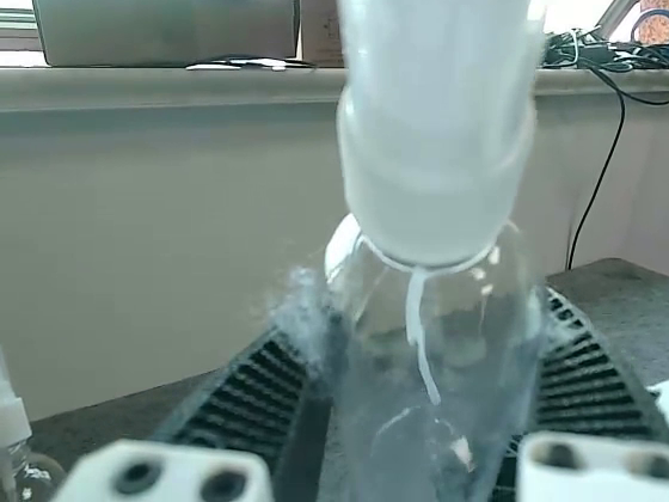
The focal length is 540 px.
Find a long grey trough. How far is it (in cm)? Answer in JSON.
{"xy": [161, 26], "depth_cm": 42.0}
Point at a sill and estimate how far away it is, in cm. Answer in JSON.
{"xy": [180, 83], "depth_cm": 44.6}
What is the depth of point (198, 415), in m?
0.086
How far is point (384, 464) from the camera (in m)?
0.112
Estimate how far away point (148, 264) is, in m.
0.460
